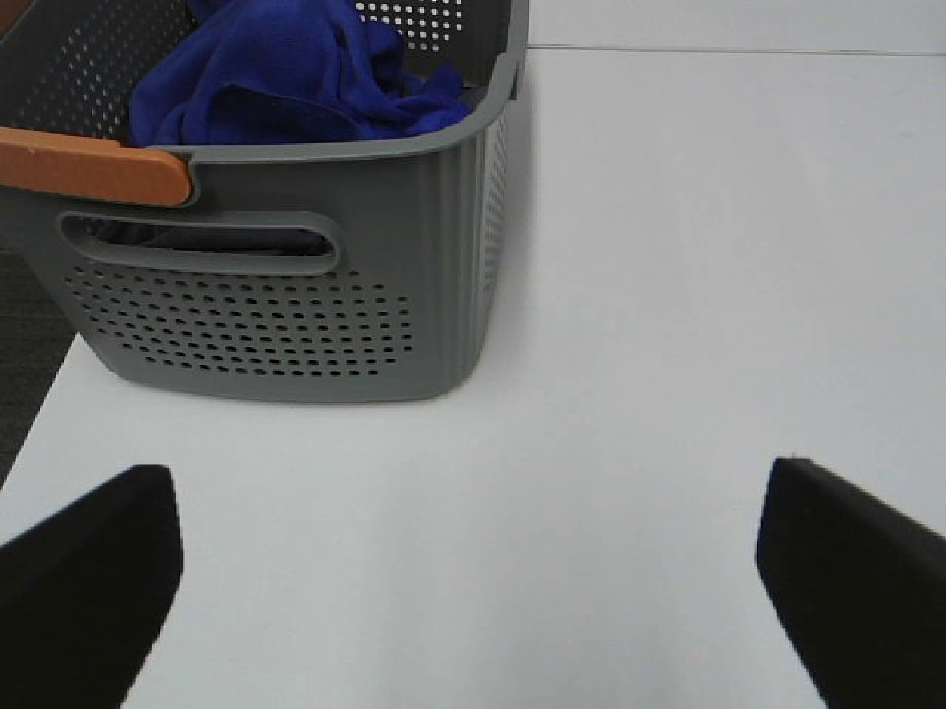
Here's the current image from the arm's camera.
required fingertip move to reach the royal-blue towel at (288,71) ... Left 114 mm, up 55 mm, forward 413 mm.
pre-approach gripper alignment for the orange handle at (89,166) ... Left 140 mm, up 29 mm.
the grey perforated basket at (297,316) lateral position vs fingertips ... Left 81 mm.
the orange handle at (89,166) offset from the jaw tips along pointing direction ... 179 mm.
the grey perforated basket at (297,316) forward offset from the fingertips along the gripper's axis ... 236 mm.
